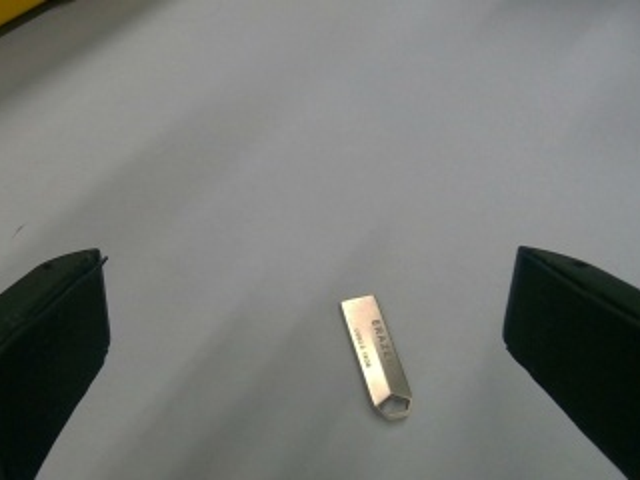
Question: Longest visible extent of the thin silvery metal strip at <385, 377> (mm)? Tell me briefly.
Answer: Somewhere around 38 mm.

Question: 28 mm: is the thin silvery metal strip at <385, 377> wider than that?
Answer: No.

